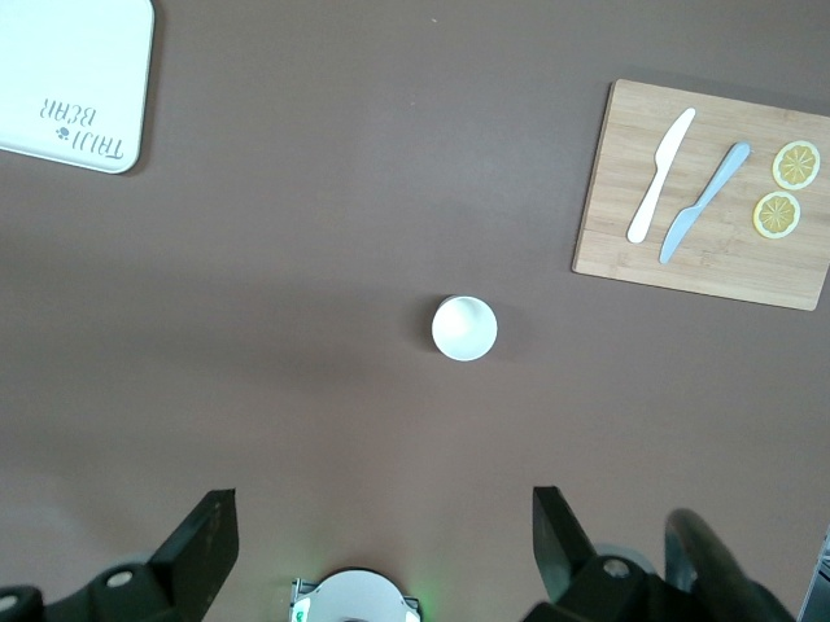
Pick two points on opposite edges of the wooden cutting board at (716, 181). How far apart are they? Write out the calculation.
Physical span ≈ 23.8 cm
Edges: (696, 291), (731, 100)
Span in pixels = √((731 − 696)² + (291 − 100)²) = 194 px
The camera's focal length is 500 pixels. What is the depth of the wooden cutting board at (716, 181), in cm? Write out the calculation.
Distance = focal length × physical span / span in pixels = 500 × 23.8 / 194 = 61.3 cm
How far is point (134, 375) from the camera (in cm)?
67.7
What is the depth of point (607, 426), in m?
0.699
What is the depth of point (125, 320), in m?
0.663
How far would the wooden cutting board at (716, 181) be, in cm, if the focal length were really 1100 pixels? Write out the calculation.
Distance = focal length × physical span / span in pixels = 1100 × 23.8 / 194 = 134.9 cm
